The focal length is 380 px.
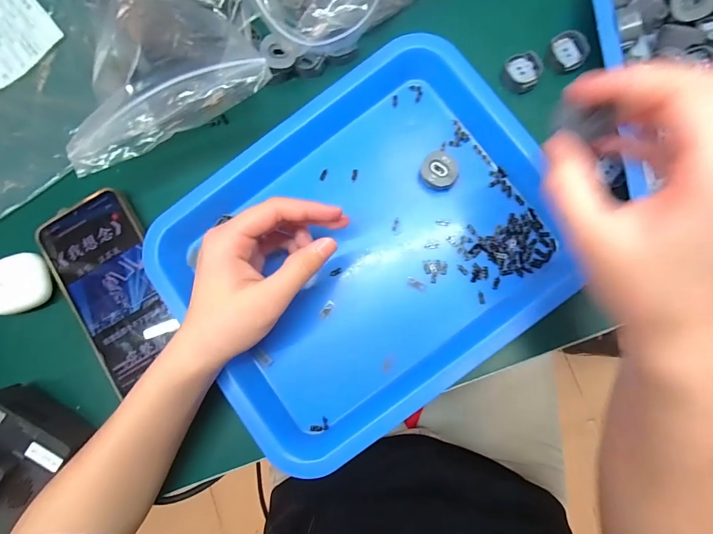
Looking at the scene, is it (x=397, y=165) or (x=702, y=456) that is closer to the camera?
(x=702, y=456)

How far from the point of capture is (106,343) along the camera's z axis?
0.970ft

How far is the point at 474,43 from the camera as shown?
590 millimetres

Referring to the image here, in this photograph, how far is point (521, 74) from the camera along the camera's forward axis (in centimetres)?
29.6

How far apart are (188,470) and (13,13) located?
1.408ft

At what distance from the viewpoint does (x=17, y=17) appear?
340 millimetres

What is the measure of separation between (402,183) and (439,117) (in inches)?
2.38

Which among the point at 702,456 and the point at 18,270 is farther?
the point at 18,270

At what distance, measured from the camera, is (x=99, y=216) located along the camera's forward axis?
30.4 cm

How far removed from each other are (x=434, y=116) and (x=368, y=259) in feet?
0.41

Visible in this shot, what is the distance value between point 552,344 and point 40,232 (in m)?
0.41

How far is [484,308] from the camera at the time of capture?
0.28 metres

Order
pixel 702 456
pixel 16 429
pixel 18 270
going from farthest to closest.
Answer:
1. pixel 18 270
2. pixel 16 429
3. pixel 702 456

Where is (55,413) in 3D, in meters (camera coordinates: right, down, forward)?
(-0.238, 0.116, 0.297)

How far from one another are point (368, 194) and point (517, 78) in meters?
0.15

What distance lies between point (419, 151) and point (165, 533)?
0.70 metres

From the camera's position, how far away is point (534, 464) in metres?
0.42

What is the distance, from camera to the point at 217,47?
11.46 inches

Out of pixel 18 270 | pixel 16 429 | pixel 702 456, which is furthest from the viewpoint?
pixel 18 270

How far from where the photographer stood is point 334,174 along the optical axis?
0.999ft

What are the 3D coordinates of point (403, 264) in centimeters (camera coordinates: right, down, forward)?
(3.7, -0.2, 29.3)

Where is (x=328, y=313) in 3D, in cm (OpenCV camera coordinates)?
(-2.3, 3.7, 29.9)
